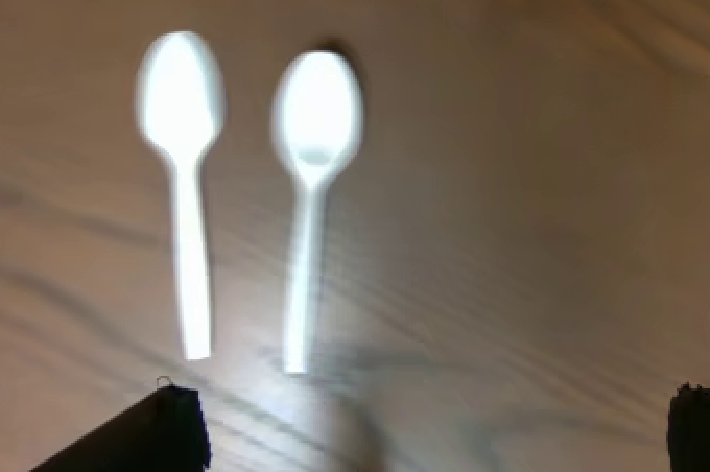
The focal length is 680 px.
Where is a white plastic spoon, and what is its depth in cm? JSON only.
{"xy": [180, 86], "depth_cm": 34.2}
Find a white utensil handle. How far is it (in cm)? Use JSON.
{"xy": [310, 203], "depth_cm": 35.2}
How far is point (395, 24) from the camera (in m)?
0.344
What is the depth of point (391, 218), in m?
0.355
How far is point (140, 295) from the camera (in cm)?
35.8
